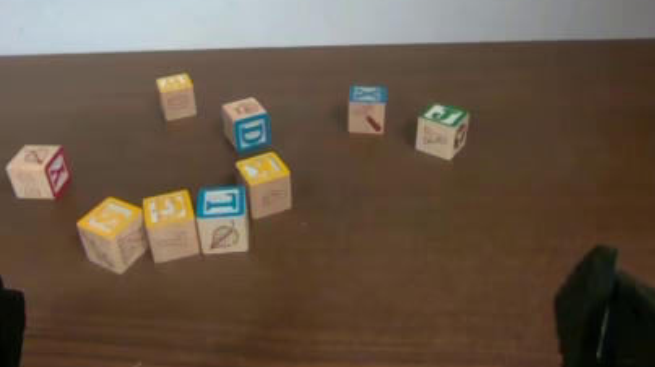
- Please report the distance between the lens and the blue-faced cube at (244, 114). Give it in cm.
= 43.8
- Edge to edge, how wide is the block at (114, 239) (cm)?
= 4.6
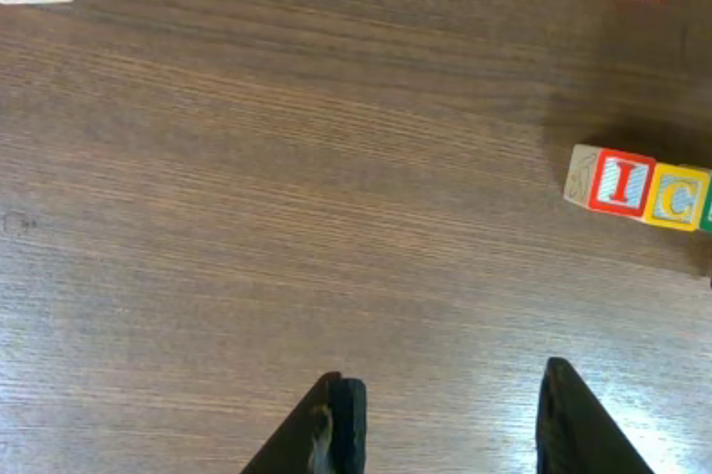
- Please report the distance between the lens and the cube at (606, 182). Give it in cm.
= 27.7
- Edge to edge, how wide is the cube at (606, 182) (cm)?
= 3.9
